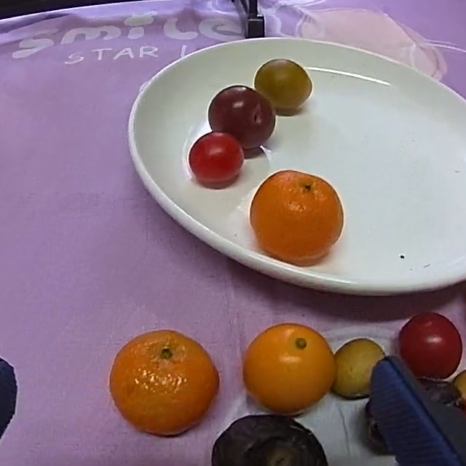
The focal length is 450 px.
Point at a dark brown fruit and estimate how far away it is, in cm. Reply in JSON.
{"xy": [269, 464], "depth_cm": 14.5}
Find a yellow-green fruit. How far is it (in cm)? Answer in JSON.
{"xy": [357, 356], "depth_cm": 17.3}
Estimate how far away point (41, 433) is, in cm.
17.2
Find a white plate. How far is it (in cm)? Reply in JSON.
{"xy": [430, 188], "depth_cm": 26.2}
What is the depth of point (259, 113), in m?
0.261
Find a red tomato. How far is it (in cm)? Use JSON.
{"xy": [216, 155], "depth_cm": 24.7}
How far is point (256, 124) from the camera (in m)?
0.261
